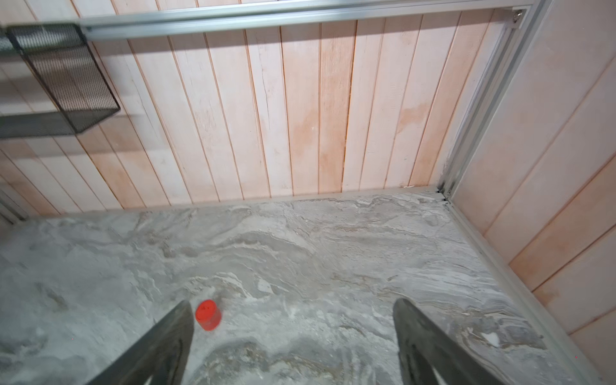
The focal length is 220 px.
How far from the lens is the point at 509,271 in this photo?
0.405 meters

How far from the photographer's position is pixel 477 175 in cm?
46.7

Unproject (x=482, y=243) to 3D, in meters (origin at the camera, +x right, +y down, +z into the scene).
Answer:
(0.394, 0.105, 0.452)

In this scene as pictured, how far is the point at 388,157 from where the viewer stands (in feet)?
1.695

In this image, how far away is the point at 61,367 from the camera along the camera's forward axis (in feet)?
1.102

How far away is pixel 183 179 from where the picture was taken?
562 millimetres

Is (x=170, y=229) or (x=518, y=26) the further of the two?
(x=170, y=229)

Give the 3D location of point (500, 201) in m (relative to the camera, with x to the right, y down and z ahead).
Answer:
(0.400, 0.020, 0.418)

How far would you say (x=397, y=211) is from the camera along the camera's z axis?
1.704 feet

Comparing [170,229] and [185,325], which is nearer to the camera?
[185,325]

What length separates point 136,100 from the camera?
45.4 centimetres

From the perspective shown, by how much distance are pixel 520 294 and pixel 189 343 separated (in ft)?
1.745

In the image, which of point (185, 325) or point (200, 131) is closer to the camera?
point (185, 325)

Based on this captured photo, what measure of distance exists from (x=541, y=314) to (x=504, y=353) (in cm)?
11.7

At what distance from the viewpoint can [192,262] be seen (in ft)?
1.511

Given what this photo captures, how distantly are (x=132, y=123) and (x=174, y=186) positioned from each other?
0.165 metres

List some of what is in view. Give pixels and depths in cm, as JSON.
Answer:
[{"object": "red paint jar", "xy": [209, 314], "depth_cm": 34.4}]

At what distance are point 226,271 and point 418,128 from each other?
0.501 metres
